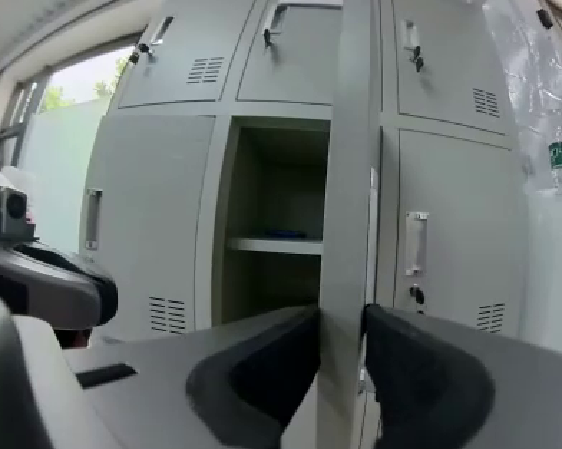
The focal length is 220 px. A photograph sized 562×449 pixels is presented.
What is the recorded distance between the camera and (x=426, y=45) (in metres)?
0.292

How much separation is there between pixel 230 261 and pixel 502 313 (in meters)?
0.527

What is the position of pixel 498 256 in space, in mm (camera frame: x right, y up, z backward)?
(380, -72, -265)

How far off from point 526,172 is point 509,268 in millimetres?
210

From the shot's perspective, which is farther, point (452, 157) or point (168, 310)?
point (168, 310)

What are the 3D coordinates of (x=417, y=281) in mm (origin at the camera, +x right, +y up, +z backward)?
(210, -98, -294)

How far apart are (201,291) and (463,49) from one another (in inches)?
28.48

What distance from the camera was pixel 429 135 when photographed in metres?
0.293

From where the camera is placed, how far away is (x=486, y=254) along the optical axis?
0.886 feet

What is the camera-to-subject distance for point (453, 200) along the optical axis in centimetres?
28.4

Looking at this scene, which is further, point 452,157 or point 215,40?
point 215,40

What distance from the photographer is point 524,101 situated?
246 millimetres

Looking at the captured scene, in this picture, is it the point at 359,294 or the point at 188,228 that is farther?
the point at 188,228

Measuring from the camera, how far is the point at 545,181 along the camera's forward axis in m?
0.235

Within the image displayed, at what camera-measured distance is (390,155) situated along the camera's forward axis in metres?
0.306

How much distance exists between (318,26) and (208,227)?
17.30 inches

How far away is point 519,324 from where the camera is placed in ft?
0.822

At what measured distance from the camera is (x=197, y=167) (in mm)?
362

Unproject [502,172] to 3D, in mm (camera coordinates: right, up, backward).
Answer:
(411, 90, -263)

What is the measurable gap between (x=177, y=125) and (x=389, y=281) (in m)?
0.447

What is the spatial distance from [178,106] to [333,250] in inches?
16.40
